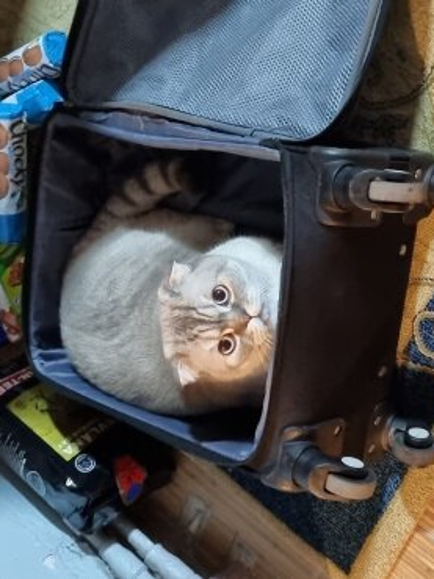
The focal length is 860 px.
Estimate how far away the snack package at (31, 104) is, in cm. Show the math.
Edge pixels: (57, 85), (25, 119)
Actual size ≈ 7.0 cm
Size in the image = √((57 - 25)² + (119 - 85)²) = 47 px
Depth = focal length · actual size / size in the image = 860 · 7.0 / 47 = 128.1 cm
